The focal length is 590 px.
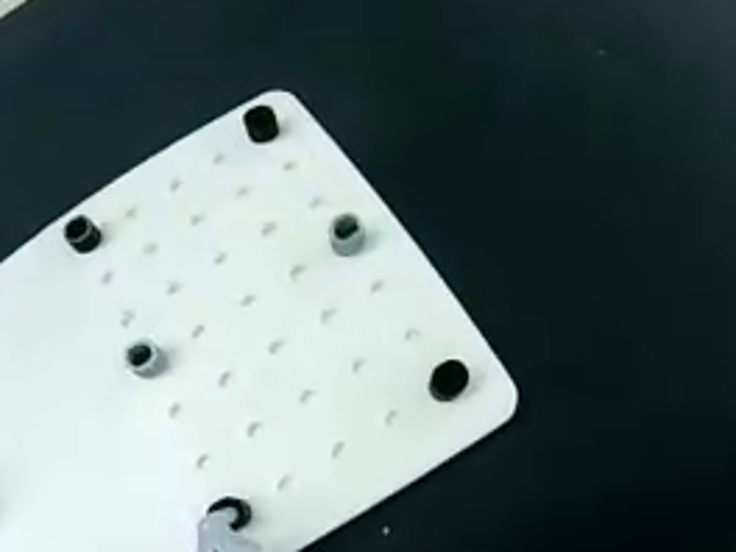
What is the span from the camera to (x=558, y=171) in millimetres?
231

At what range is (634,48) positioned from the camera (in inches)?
10.37

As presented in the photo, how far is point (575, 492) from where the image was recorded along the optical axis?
181 mm

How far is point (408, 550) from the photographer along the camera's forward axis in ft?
0.570

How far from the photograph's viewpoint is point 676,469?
0.601ft

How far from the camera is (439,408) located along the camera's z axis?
185mm

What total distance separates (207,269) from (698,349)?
7.30 inches

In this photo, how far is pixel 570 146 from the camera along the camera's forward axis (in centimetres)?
23.6

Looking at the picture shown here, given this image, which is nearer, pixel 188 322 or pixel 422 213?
pixel 188 322

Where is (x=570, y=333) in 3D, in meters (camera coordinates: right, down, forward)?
(0.073, 0.017, 0.203)

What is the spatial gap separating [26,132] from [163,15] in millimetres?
92

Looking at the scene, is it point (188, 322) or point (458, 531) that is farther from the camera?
point (188, 322)

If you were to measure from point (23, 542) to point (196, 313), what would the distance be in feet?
0.344

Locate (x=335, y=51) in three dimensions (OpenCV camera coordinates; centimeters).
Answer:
(-1.2, -10.5, 25.8)

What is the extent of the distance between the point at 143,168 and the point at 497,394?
0.160m

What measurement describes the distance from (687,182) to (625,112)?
0.134 ft

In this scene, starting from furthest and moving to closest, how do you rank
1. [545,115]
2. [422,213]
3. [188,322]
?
[545,115] > [422,213] > [188,322]

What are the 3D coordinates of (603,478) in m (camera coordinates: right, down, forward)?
(0.083, 0.064, 0.182)

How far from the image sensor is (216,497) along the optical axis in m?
0.174

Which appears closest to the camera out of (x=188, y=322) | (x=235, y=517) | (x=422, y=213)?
(x=235, y=517)

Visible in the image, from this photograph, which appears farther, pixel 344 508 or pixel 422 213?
pixel 422 213

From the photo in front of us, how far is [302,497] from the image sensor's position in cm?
17.4

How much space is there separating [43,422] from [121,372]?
1.41 inches
